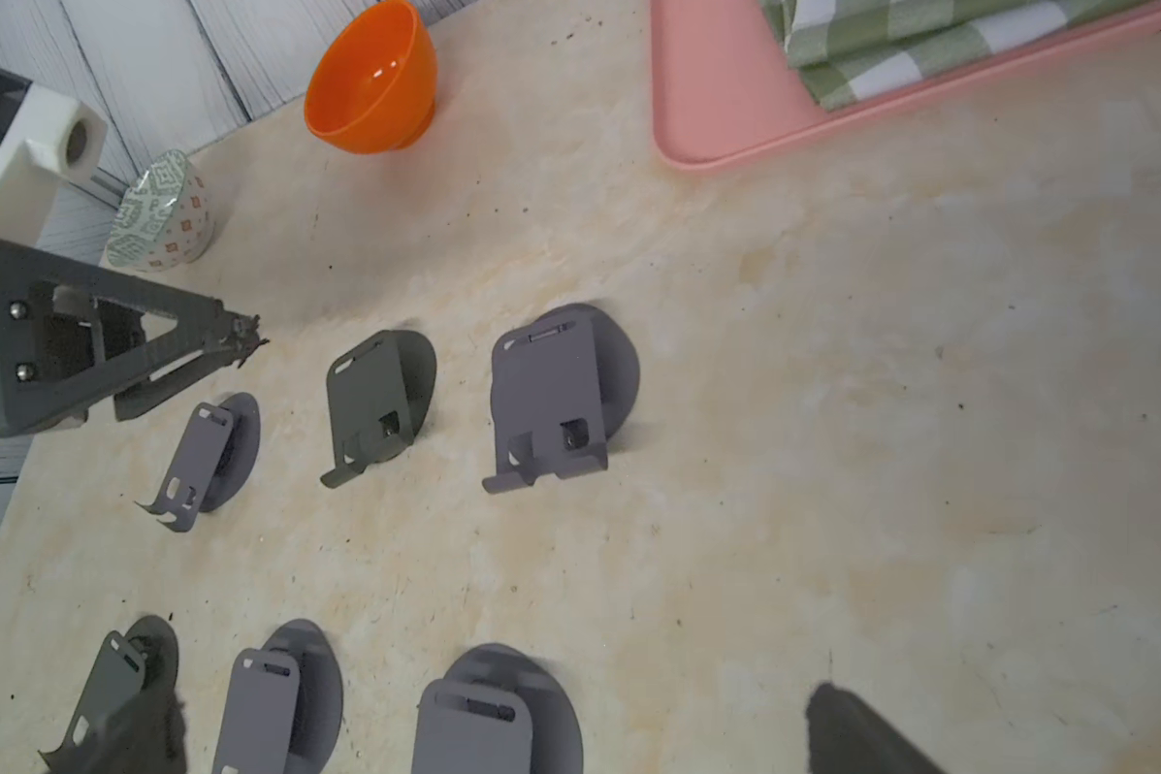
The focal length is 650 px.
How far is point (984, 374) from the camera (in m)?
0.237
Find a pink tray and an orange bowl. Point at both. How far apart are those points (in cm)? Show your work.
Pink tray: pixel (731, 107), depth: about 33.8 cm
Orange bowl: pixel (363, 122), depth: about 44.2 cm
Difference across the image: about 21.4 cm
Depth difference = 44.2 - 33.8 = 10.4 cm
Straight-line distance = sqrt(difference across the image^2 + depth difference^2) = sqrt(21.4^2 + 10.4^2) = 23.8 cm
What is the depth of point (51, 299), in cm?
24.6
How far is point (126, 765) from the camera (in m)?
0.079
